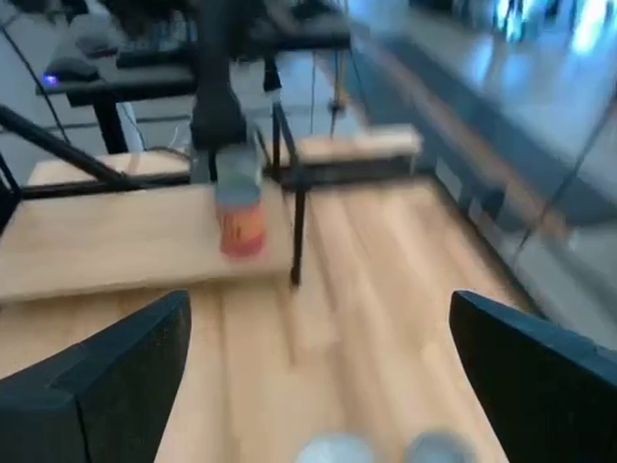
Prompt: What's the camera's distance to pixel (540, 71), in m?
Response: It's about 3.728 meters away.

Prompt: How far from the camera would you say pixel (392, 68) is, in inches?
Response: Its depth is about 143.6 inches.

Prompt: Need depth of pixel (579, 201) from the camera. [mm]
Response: Looks like 2290 millimeters.

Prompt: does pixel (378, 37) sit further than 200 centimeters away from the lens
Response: yes

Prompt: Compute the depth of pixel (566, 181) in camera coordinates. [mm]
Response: Around 2427 millimeters.

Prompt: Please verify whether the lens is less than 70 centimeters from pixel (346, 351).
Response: yes

